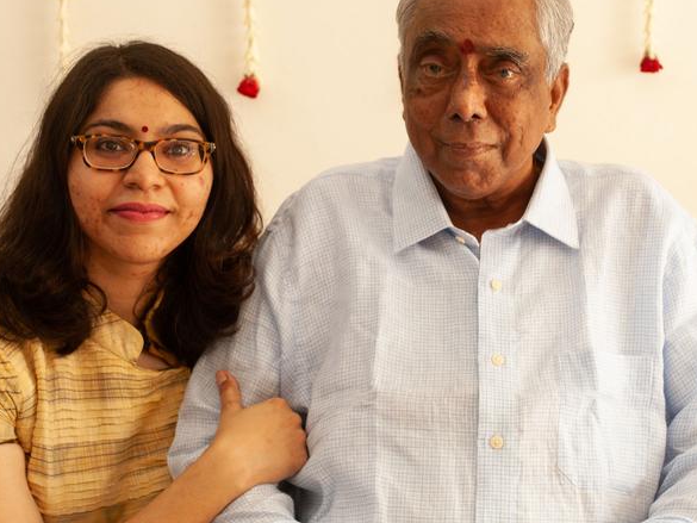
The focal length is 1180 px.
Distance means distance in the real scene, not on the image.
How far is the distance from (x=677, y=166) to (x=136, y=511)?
127cm

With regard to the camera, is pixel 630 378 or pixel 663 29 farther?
pixel 663 29

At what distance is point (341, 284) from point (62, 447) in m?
0.45

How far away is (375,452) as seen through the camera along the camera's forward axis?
1611mm

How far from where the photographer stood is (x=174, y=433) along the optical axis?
1.74 m

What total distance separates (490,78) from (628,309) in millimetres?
379

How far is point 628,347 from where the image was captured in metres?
1.64

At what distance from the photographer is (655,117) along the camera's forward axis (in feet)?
7.64

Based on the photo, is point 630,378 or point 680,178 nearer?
point 630,378

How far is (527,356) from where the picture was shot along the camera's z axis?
5.30 ft

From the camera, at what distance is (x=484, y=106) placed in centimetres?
160

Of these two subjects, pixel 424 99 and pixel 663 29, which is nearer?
pixel 424 99

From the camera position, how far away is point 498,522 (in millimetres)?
1563

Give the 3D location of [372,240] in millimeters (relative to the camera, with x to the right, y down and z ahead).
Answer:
(35, -31, 1709)

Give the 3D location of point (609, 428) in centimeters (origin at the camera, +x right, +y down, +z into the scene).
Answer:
(35, 23, 161)

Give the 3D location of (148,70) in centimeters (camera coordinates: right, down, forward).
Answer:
(-28, -27, 167)

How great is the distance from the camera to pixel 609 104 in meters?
2.33

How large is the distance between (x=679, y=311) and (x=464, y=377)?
320mm

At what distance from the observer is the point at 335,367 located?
5.50ft

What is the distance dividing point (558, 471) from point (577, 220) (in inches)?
14.1

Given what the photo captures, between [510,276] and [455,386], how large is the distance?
0.58 feet
